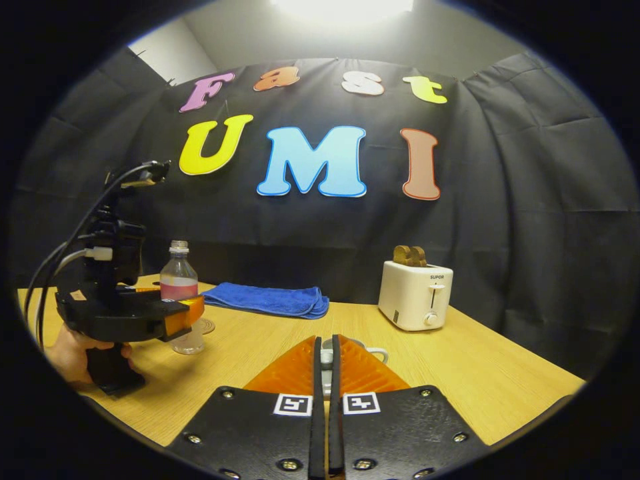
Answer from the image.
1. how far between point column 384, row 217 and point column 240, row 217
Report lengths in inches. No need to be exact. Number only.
18
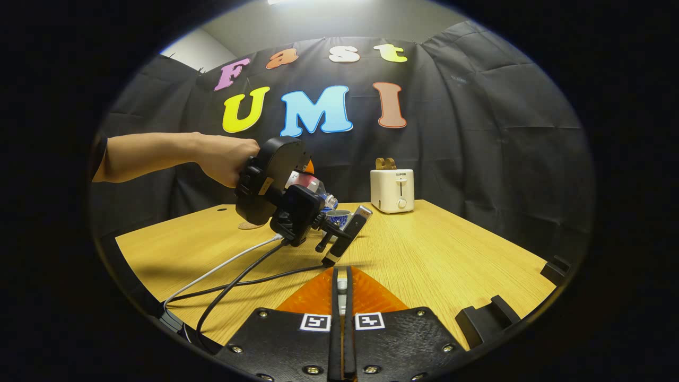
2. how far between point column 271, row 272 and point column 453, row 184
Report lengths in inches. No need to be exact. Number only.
31
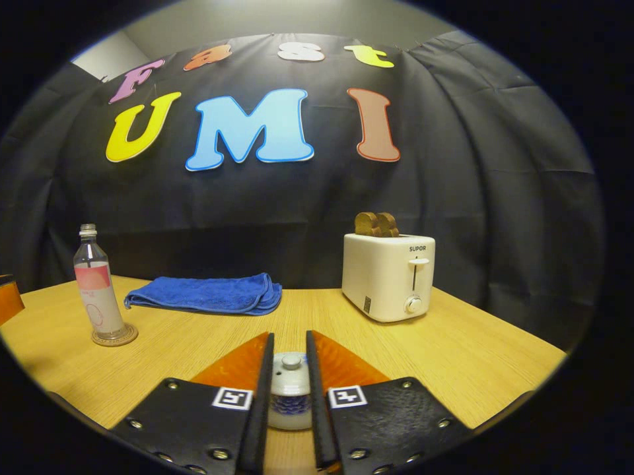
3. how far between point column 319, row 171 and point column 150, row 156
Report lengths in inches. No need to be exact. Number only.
20
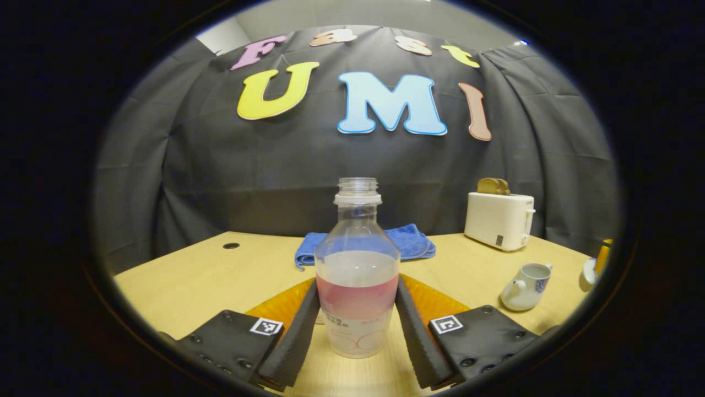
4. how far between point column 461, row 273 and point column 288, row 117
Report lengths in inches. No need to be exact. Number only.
29
